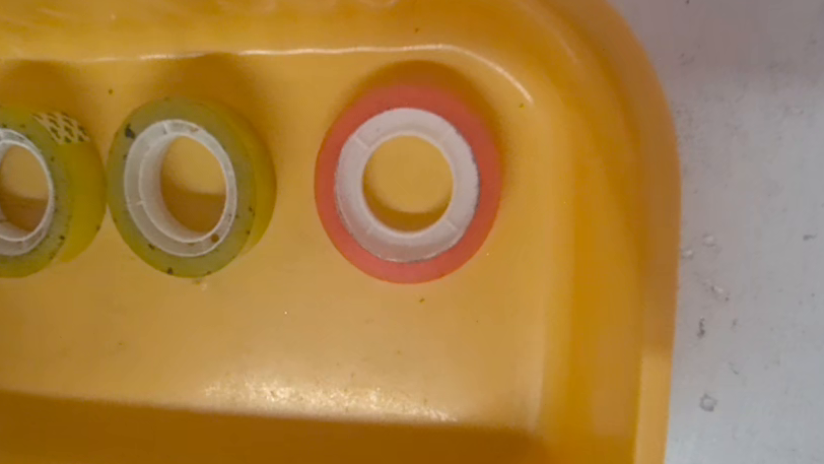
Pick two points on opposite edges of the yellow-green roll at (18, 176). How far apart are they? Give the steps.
True size ≈ 4.7 cm
Edges: (18, 108), (18, 275)
Apparent size = 275 − 108 = 167 px
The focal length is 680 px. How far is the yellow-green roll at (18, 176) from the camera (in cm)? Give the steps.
Distance = focal length × true size ÷ apparent size = 680 × 4.7 ÷ 167 = 19.1 cm
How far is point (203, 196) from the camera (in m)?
0.208
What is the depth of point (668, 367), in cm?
13.2
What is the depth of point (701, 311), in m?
0.192
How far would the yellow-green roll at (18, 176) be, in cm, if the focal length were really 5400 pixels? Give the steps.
Distance = focal length × true size ÷ apparent size = 5400 × 4.7 ÷ 167 = 152.0 cm
